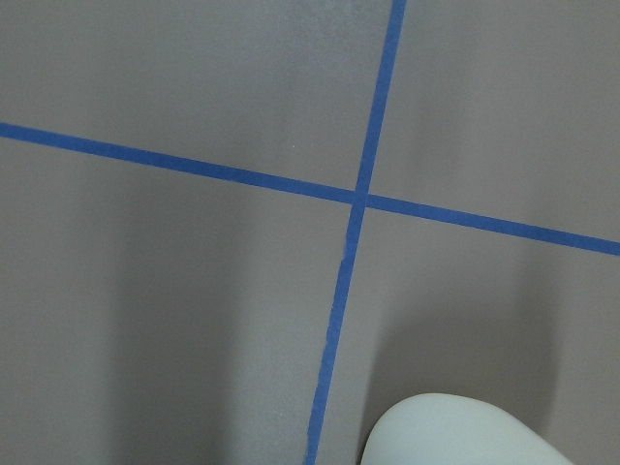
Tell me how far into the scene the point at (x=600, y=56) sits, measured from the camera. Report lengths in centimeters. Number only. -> 33.4
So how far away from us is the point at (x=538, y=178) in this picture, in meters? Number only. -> 0.336
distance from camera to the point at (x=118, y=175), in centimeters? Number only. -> 32.3
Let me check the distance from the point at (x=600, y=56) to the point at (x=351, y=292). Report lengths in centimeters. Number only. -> 25.7
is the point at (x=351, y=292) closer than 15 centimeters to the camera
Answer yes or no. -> No.
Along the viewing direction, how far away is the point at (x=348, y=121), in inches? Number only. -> 12.9
